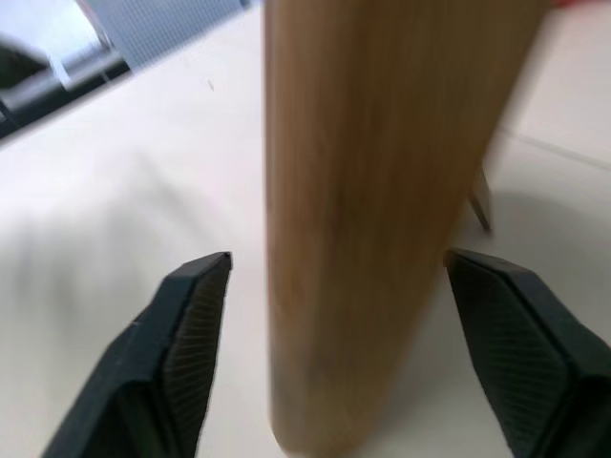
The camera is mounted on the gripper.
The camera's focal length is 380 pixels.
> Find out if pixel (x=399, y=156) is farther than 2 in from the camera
Yes.
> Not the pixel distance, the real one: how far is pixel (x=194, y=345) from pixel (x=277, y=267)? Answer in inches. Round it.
1 in.
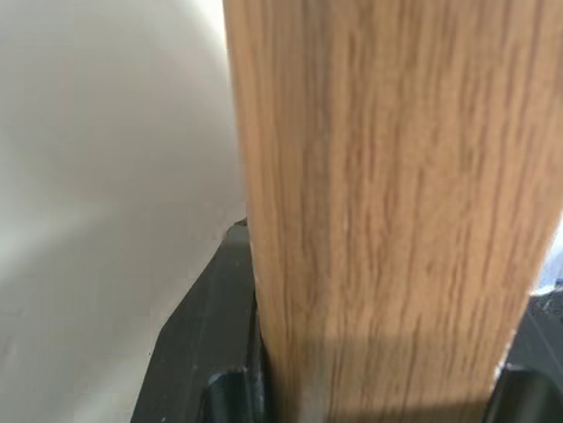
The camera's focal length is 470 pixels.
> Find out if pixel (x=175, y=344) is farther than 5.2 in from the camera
No.
